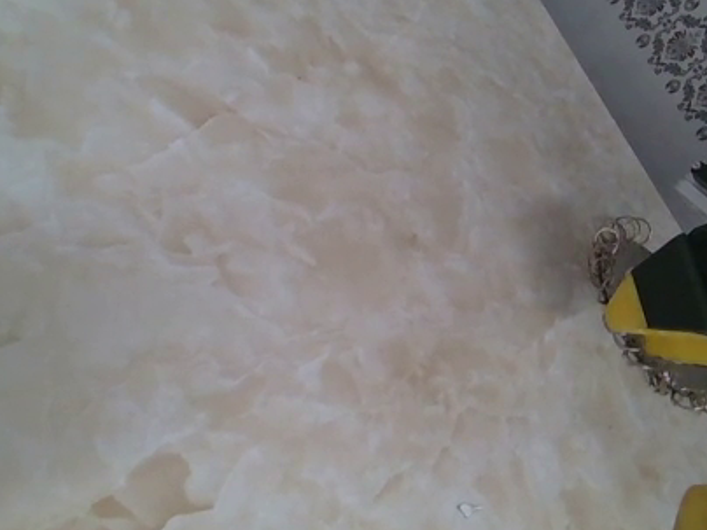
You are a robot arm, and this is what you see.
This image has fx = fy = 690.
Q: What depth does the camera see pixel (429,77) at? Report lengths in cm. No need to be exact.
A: 51 centimeters or so.
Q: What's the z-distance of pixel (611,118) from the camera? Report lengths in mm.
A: It's about 696 millimeters away.
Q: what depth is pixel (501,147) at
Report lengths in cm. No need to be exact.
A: It's about 53 centimeters away.
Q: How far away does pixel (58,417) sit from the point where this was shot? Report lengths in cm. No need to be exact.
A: Somewhere near 24 centimeters.
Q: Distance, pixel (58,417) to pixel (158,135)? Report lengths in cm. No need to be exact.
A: They're about 15 centimeters apart.
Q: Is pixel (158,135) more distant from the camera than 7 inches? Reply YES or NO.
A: YES
